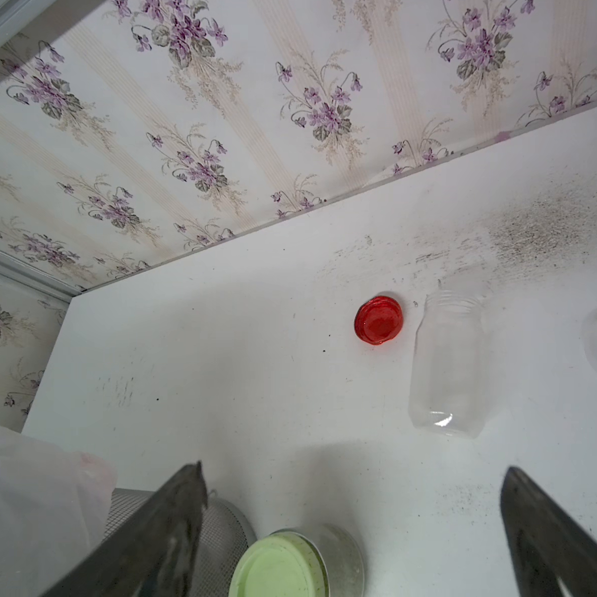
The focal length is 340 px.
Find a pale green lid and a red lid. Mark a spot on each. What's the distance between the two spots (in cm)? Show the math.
Pale green lid: at (279, 568), depth ≈ 27.2 cm
Red lid: at (380, 314), depth ≈ 44.6 cm
Difference across the image ≈ 20.5 cm
Depth difference = 44.6 − 27.2 = 17.4 cm
Total distance = √(difference across the image² + depth difference²) = √(20.5² + 17.4²) = 26.9 cm
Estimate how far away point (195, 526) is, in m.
0.094
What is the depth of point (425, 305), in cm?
43.1
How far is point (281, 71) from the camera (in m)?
0.453
